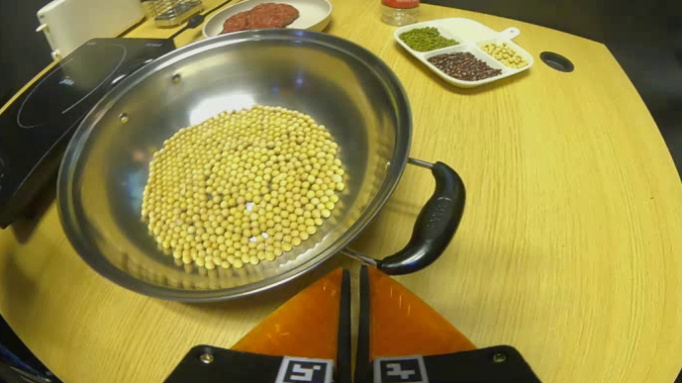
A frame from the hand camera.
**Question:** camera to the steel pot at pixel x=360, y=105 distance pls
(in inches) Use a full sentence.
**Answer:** In this image, the depth of the steel pot at pixel x=360, y=105 is roughly 9.3 inches.

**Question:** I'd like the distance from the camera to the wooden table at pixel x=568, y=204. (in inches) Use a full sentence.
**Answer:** The depth of the wooden table at pixel x=568, y=204 is 8.6 inches.

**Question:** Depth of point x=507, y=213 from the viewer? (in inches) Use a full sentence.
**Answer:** From where the picture was taken, point x=507, y=213 is about 8.8 inches away.

